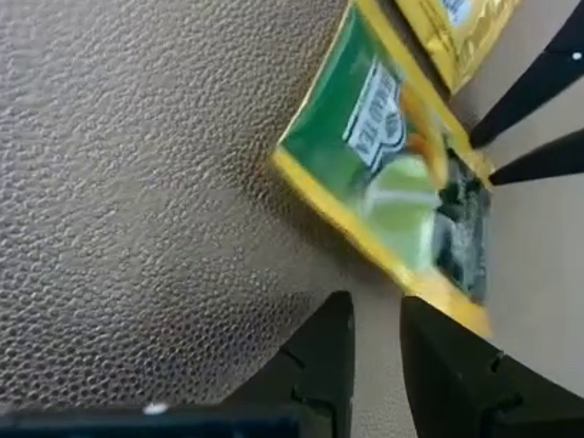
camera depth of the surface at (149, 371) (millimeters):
86
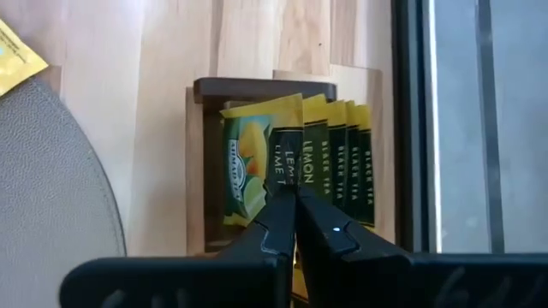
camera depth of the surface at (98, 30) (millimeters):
175
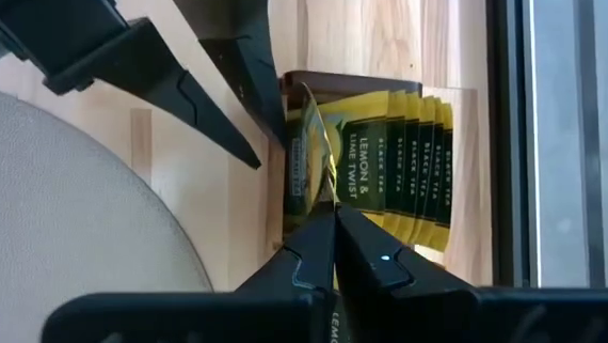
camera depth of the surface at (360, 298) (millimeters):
78
